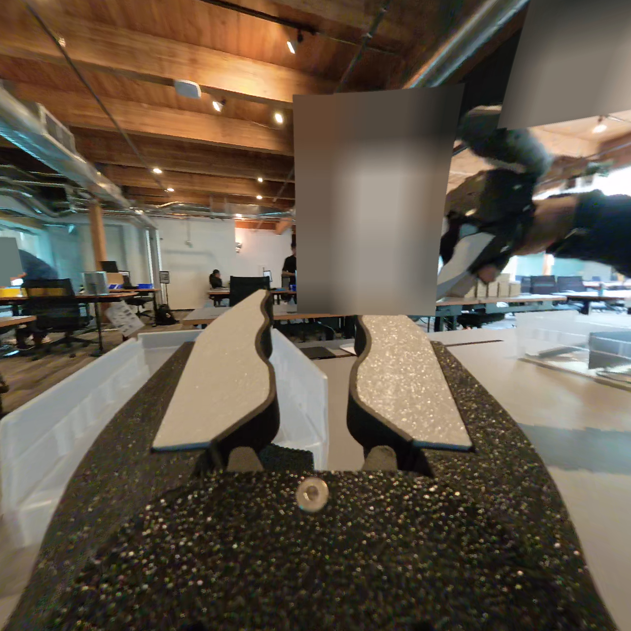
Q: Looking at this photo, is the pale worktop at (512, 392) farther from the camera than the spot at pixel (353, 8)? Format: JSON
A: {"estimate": false}
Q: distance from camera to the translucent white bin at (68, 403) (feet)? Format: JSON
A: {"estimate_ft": 0.7}
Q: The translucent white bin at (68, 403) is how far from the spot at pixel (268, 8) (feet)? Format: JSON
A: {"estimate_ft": 12.1}
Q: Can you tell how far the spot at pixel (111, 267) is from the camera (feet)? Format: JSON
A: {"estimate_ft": 16.0}
